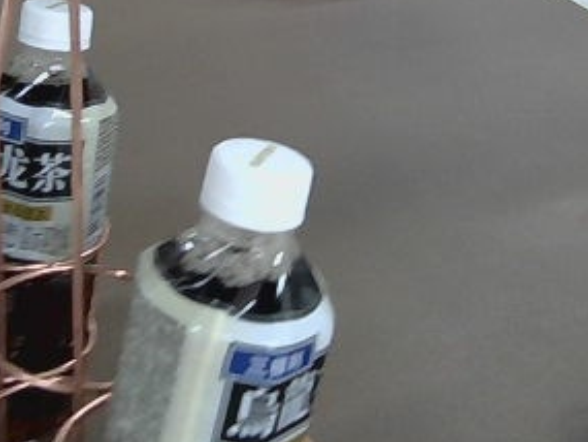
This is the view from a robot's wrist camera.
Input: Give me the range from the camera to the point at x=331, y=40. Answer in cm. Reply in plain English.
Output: Along the camera's viewing axis, the point at x=331, y=40 is 95.2 centimetres out.
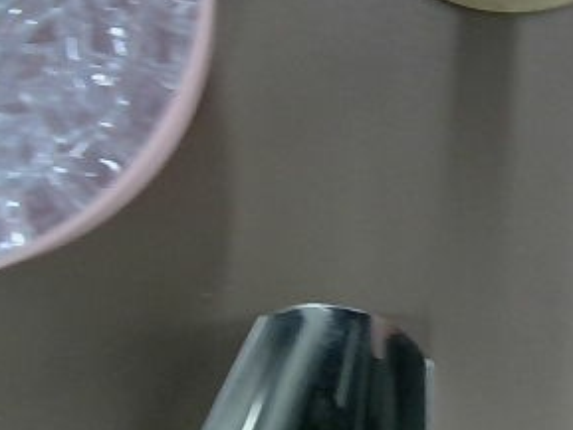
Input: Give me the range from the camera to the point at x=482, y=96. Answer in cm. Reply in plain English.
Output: Along the camera's viewing axis, the point at x=482, y=96 is 38.6 centimetres out.
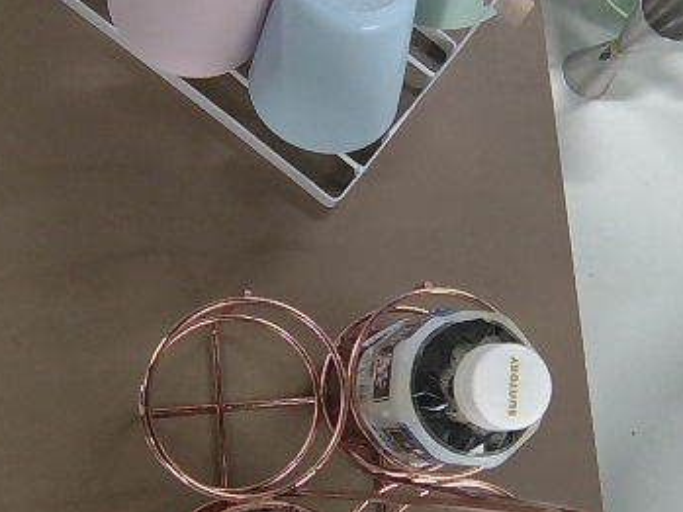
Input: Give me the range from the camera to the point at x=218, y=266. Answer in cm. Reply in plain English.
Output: Along the camera's viewing axis, the point at x=218, y=266 is 51.3 centimetres out.
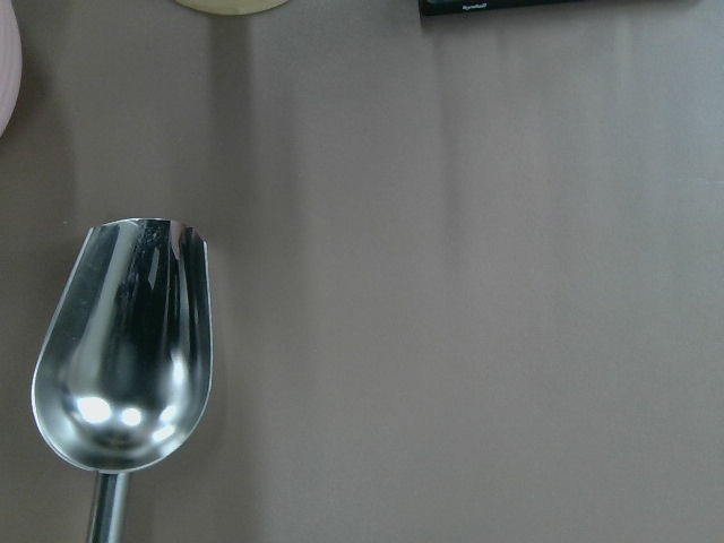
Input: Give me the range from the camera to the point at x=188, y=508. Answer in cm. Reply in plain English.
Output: Along the camera's viewing axis, the point at x=188, y=508 is 33.2 centimetres out.
